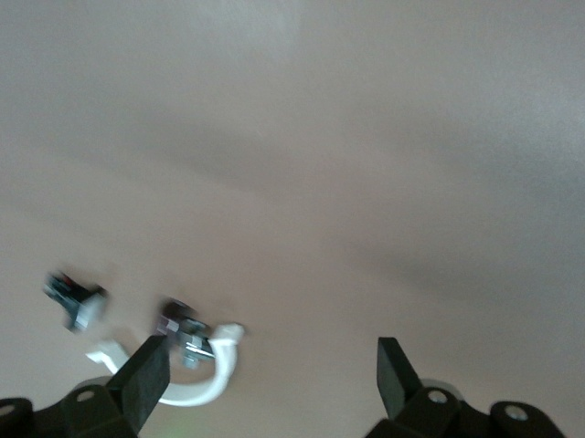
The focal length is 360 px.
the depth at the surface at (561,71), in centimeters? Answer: 24.5 centimeters
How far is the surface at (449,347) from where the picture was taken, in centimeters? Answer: 34.9 centimeters
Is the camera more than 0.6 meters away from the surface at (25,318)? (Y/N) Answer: N
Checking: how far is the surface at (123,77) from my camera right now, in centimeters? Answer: 30.1 centimeters
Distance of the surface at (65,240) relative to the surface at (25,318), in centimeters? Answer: 15.0 centimeters
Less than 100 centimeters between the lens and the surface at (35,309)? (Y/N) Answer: Y
